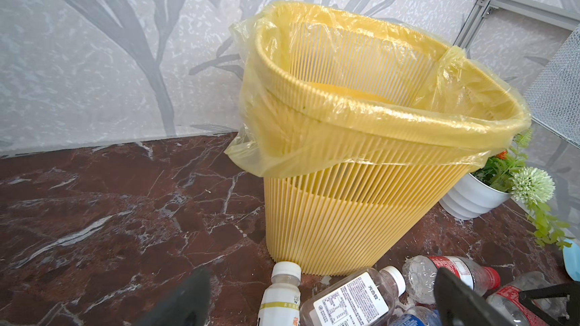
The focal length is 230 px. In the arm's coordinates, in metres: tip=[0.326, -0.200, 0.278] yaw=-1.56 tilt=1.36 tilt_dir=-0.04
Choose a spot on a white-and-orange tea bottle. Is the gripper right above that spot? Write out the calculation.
White-and-orange tea bottle: at (279, 315)
Going straight down, the gripper lands: below the image
Offset right in the image ≈ -0.002 m
Offset up in the image ≈ 0.051 m
Image right, in the arm's axes = (cos(yaw), sin(yaw)) = (cos(-1.56), sin(-1.56)) = (0.011, -1.000)
Image up, in the arm's axes = (-sin(yaw), cos(yaw)) = (1.000, 0.011)
Move = offset right * image right + offset up * image up = -0.002 * (0.011, -1.000) + 0.051 * (1.000, 0.011) = (0.051, 0.003) m
Target = tip + move = (0.326, -0.200) + (0.051, 0.003) = (0.377, -0.197) m
Distance to move = sqrt(0.051^2 + 0.003^2) = 0.051 m
Lined up (within 0.02 m)? 0.051 >= 0.02, so no
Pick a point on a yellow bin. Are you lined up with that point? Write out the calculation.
Yellow bin: at (373, 115)
Going straight down, the gripper lands: below the image
Offset right in the image ≈ 0.028 m
Offset up in the image ≈ 0.084 m
Image right, in the arm's axes = (cos(yaw), sin(yaw)) = (cos(-1.56), sin(-1.56)) = (0.011, -1.000)
Image up, in the arm's axes = (-sin(yaw), cos(yaw)) = (1.000, 0.011)
Move = offset right * image right + offset up * image up = 0.028 * (0.011, -1.000) + 0.084 * (1.000, 0.011) = (0.084, -0.027) m
Target = tip + move = (0.326, -0.200) + (0.084, -0.027) = (0.410, -0.227) m
Distance to move = sqrt(0.084^2 + (-0.027)^2) = 0.088 m
Lined up (within 0.02 m)? 0.088 >= 0.02, so no
